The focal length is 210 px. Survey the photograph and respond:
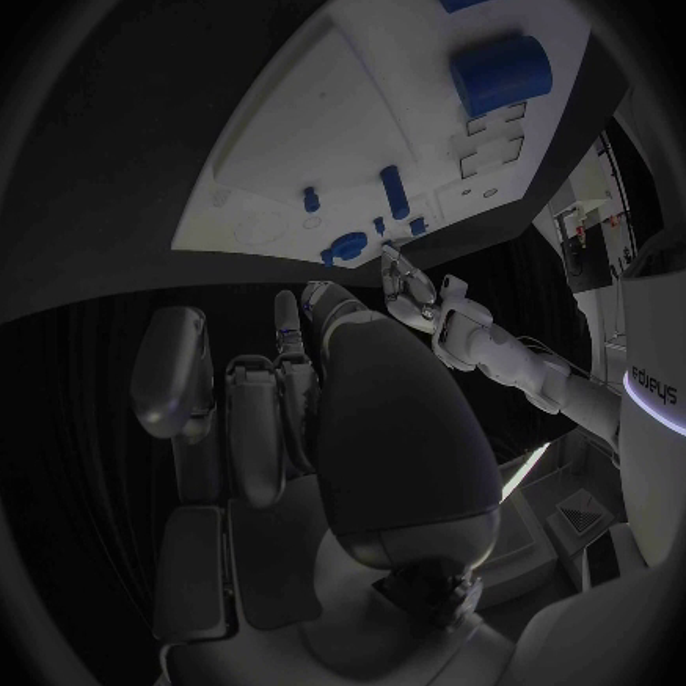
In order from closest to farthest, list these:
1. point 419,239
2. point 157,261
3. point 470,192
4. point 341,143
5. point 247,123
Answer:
point 247,123 → point 341,143 → point 157,261 → point 470,192 → point 419,239

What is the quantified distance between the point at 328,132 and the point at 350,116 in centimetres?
1.6

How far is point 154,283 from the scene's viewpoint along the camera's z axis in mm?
204

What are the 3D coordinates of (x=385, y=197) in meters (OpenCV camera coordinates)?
(0.047, -0.127, 0.208)

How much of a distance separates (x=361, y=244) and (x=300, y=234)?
104 millimetres

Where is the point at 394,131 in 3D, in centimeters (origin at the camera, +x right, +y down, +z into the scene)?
(3.7, -11.8, 11.6)

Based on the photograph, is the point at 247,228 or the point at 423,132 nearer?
the point at 423,132

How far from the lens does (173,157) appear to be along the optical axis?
3.51 inches

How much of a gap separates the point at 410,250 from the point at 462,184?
0.851ft

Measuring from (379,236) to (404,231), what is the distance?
4.4cm

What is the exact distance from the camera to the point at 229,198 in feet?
0.470

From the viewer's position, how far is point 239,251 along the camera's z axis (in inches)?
9.14

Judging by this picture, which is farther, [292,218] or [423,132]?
[292,218]

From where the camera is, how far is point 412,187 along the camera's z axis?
212mm

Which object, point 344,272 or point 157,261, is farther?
point 344,272

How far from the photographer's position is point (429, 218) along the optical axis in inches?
11.88

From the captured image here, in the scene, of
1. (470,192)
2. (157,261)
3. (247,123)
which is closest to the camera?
(247,123)

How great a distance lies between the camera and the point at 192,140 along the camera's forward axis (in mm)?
87

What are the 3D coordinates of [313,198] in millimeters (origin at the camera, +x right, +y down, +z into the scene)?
(-23, -93, 153)

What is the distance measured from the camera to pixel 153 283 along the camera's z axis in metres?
0.203

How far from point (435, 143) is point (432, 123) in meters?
0.026

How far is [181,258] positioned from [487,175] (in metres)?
0.371

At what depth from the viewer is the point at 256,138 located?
9.1cm
